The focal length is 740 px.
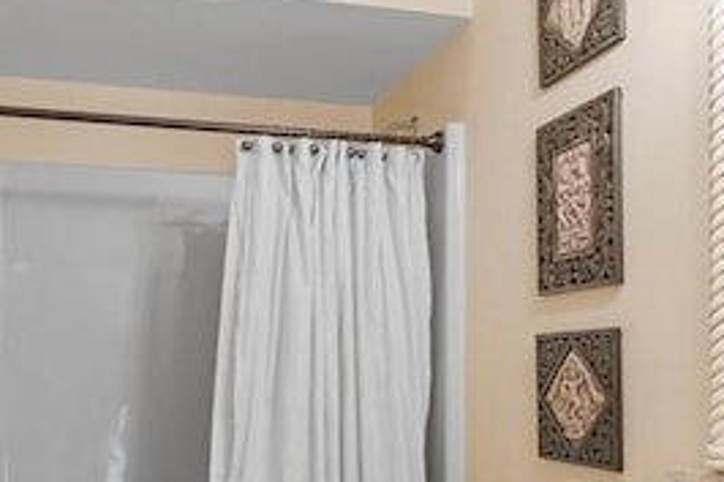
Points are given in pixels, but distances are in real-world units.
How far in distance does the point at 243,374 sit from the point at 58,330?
105 centimetres

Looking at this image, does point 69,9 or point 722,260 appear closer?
point 722,260

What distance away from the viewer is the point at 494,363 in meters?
2.04

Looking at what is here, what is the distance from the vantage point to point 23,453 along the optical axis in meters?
2.54

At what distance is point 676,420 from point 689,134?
1.74 feet

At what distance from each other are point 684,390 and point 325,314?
0.98 metres

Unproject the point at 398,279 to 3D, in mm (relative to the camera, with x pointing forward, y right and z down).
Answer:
(2210, 98, 126)

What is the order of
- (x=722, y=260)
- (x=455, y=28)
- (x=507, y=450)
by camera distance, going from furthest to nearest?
1. (x=455, y=28)
2. (x=507, y=450)
3. (x=722, y=260)

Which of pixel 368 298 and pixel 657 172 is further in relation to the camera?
pixel 368 298

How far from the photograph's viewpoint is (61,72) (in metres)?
2.66

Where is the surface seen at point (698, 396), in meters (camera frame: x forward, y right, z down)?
(1.40, 0.61, 0.29)

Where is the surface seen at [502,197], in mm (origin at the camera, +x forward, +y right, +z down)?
(2075, 361, -97)

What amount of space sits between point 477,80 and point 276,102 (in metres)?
1.00

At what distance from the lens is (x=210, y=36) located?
94.3 inches

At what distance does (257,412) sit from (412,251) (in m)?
0.66

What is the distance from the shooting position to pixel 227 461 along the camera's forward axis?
1981 millimetres

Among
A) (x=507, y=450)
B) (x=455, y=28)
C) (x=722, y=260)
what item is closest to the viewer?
(x=722, y=260)

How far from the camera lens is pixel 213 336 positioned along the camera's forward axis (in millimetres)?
2840

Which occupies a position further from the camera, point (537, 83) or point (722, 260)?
point (537, 83)

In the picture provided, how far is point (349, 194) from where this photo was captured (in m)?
2.22

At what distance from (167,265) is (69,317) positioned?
1.38 feet

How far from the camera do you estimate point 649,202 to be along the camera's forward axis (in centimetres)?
156

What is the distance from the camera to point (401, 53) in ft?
8.43
